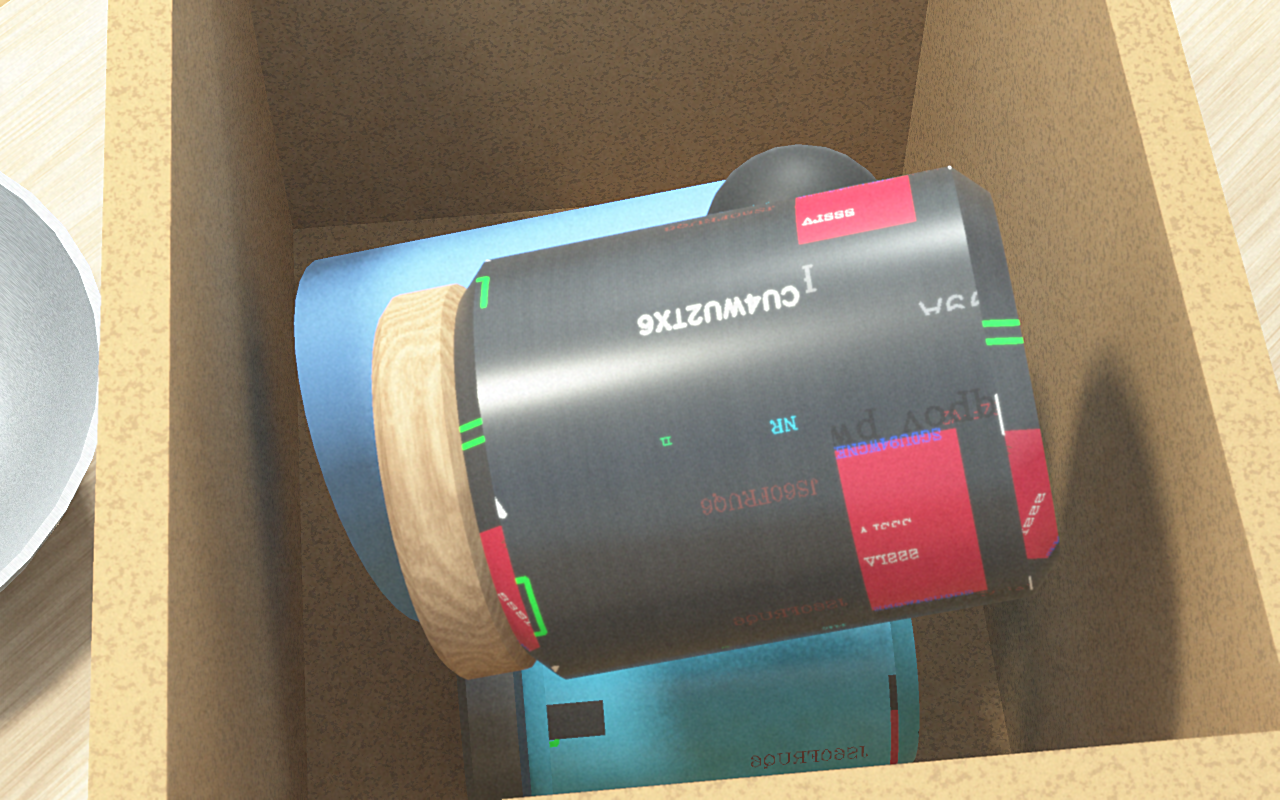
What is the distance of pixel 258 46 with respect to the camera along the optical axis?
25.27 inches

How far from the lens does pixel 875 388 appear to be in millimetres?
411

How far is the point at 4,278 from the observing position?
2.215 ft

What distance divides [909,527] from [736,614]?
0.035 meters

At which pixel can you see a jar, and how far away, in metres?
(715,433), 0.414 metres

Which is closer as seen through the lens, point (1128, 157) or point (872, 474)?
point (872, 474)

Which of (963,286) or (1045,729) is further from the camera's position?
(1045,729)

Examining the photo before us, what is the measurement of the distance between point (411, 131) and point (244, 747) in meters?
0.236

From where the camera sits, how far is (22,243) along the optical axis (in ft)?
2.194

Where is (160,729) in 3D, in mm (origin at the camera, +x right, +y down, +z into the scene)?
(-75, 52, 387)

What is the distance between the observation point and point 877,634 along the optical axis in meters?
0.572

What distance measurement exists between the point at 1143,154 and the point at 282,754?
240 mm

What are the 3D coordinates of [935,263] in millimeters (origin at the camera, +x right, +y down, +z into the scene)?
(50, -23, 415)

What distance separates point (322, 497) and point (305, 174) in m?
0.093

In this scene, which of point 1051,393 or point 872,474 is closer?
point 872,474

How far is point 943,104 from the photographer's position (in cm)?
64.2

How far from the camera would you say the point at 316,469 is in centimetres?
66.5

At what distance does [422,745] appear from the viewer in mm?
622
